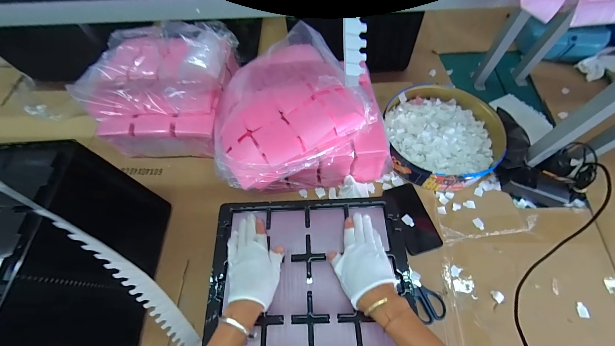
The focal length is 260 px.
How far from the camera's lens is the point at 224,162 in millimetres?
555

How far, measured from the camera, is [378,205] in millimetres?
543

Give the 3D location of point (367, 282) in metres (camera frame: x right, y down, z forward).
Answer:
(0.100, 0.182, 0.429)

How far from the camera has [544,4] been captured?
0.286 m

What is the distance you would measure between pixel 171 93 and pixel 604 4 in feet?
2.375

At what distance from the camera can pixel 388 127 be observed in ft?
2.357

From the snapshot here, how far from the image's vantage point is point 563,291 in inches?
21.22

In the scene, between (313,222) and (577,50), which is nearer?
(313,222)

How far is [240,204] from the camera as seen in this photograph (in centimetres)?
55.9

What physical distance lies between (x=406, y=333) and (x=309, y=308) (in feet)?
0.559

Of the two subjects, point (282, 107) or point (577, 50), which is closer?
point (282, 107)

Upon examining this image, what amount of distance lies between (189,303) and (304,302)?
11.24 inches

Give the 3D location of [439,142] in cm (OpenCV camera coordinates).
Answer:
(34.4, -8.0, 67.1)

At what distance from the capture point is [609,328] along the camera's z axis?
51.0 cm

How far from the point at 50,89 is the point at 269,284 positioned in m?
1.061

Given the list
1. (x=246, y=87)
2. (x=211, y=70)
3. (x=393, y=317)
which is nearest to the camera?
(x=393, y=317)

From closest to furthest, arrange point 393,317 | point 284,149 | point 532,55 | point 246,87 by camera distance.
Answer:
1. point 393,317
2. point 284,149
3. point 246,87
4. point 532,55

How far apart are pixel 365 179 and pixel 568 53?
753 millimetres

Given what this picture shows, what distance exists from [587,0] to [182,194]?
2.652 ft

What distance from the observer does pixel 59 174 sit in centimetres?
39.6

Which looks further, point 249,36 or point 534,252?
point 249,36

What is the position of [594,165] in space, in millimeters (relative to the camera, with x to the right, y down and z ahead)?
(604, -16, 544)

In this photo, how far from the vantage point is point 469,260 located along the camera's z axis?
1.913ft
